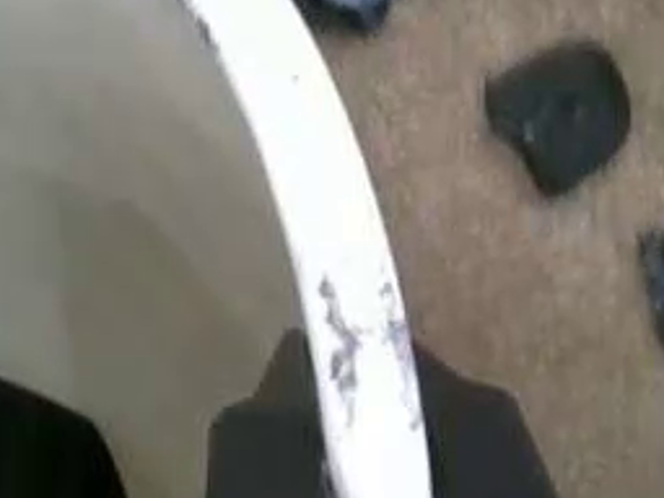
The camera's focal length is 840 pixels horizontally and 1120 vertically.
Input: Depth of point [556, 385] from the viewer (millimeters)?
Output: about 408 millimetres
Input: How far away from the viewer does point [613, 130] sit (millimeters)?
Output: about 443 millimetres
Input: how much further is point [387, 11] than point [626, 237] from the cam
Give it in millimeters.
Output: about 85 millimetres
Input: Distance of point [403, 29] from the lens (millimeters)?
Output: about 503 millimetres
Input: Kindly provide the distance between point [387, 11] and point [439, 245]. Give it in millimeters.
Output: about 121 millimetres
